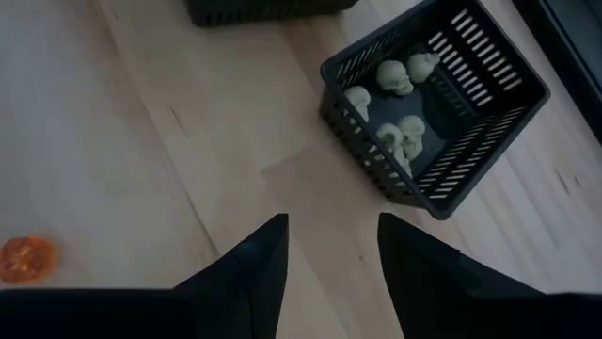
To grab the black basket near [483, 93], do I steer left or right? -> Right.
Distance the end effector must still advance to come level with the black basket near [483, 93]? -> Roughly 167 mm.
Along the tool's up/down axis, how far is the black basket near [483, 93] from the gripper's pointing line? -> Up: 26 mm.
